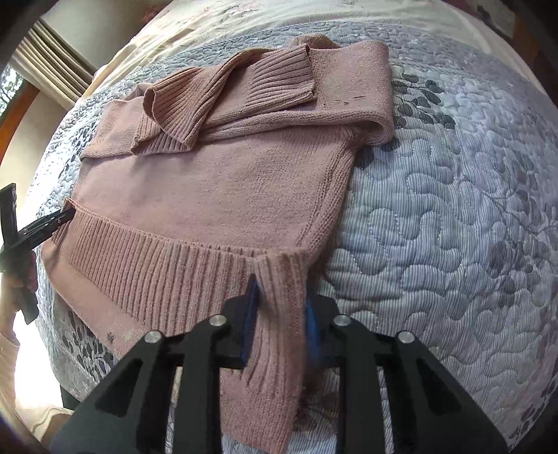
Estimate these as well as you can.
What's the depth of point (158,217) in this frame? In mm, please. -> roughly 185 mm
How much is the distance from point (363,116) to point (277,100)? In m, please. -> roughly 0.085 m
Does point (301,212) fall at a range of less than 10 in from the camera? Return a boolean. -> true
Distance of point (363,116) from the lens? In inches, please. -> roughly 5.1 in
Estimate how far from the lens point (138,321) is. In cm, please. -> roughly 14.6 cm
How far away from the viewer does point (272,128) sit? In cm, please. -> roughly 17.6 cm
